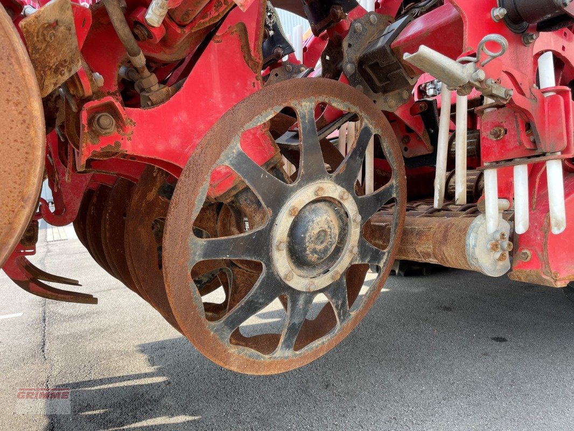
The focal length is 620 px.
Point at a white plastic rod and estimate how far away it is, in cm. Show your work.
Location: (552, 164)
Edges: (545, 54), (557, 233)
Span in the image = √((557 - 545)² + (233 - 54)²) = 179 px
True span ≈ 43.7 cm
Depth = focal length × true span / span in the image = 620 × 43.7 / 179 = 151.4 cm
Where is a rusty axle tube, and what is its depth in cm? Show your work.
Location: (446, 242)
Edges: (366, 227), (509, 252)
Span in the image = √((509 - 366)² + (252 - 227)²) = 145 px
True span ≈ 37.1 cm
Depth = focal length × true span / span in the image = 620 × 37.1 / 145 = 158.6 cm
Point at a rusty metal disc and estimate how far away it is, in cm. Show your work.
Location: (264, 237)
Edges: (238, 370), (333, 80)
Span in the image = √((333 - 238)² + (370 - 80)²) = 305 px
True span ≈ 68.3 cm
Depth = focal length × true span / span in the image = 620 × 68.3 / 305 = 138.8 cm
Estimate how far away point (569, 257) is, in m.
1.61
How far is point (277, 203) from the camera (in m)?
1.35
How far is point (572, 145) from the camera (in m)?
1.50
